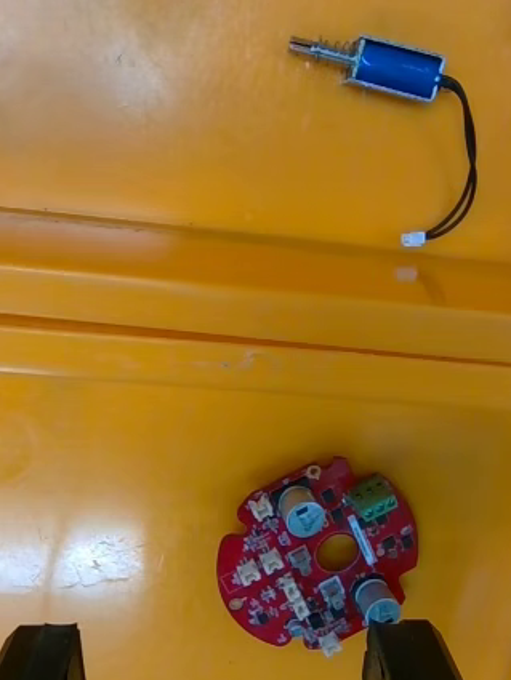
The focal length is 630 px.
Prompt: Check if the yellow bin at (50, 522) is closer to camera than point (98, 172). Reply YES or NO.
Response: NO.

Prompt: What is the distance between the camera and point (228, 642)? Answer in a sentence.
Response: The estimated depth of point (228, 642) from the camera is 0.299 metres.

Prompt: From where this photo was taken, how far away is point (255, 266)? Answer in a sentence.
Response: Point (255, 266) lies at roughly 0.205 metres from the camera.

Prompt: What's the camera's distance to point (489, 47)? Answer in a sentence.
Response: The distance from the camera to point (489, 47) is 0.223 metres.

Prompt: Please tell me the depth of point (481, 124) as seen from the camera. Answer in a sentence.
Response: Point (481, 124) is at a depth of 0.231 metres.

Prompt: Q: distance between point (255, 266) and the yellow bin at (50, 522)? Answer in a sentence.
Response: The estimated distance from the yellow bin at (50, 522) to point (255, 266) is 0.152 metres.

